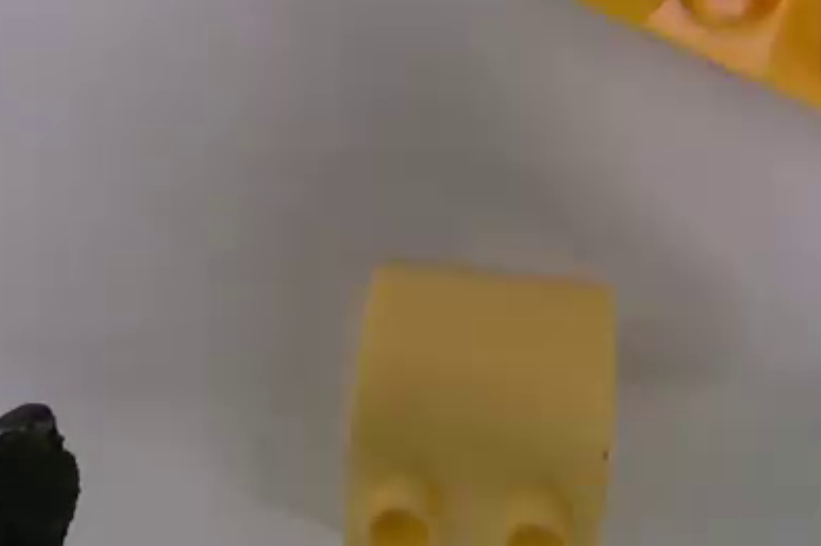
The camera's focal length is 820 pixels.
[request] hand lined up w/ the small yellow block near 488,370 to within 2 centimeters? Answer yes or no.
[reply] Yes.
